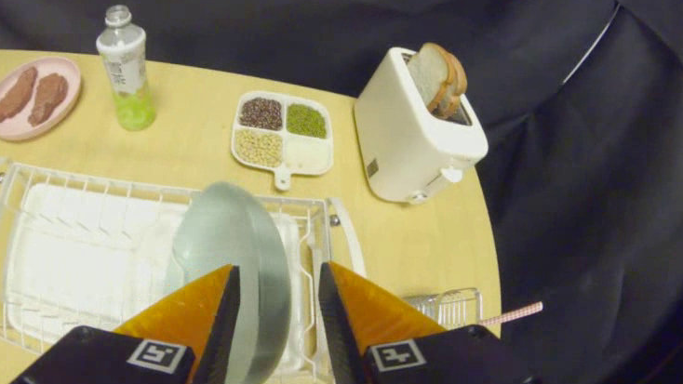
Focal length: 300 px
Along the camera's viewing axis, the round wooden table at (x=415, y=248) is 0.485 metres out.
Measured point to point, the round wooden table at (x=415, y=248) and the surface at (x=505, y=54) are 0.579 metres apart.
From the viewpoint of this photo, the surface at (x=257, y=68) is 0.581 metres away.
